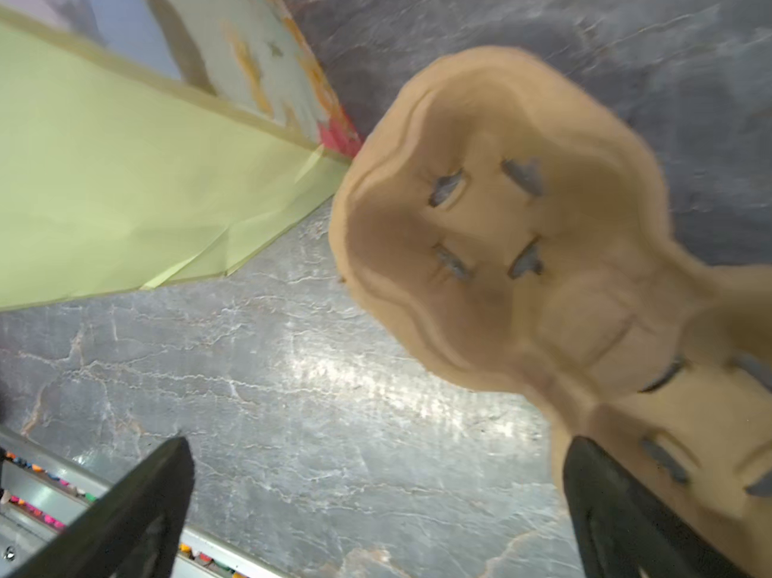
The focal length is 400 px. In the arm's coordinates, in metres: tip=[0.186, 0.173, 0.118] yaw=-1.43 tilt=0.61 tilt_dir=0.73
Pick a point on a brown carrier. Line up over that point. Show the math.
Brown carrier: pixel (511, 234)
Going straight down, the gripper lands at: (432, 377)
Gap right in the picture ≈ 0.028 m
Gap up in the picture ≈ 0.053 m
Picture right, in the arm's axes = (cos(yaw), sin(yaw)) = (cos(-1.43), sin(-1.43)) = (0.140, -0.990)
Picture up, in the arm's axes = (-sin(yaw), cos(yaw)) = (0.990, 0.140)
Move = gap right × picture right + gap up × picture up = 0.028 × (0.140, -0.990) + 0.053 × (0.990, 0.140) = (0.056, -0.020) m
Goal = tip + move = (0.186, 0.173) + (0.056, -0.020) = (0.242, 0.153) m
Distance to move = √(0.056² + (-0.020)²) = 0.059 m
Lined up to begin with (within 0.02 m)? 0.059 ≥ 0.02, so no
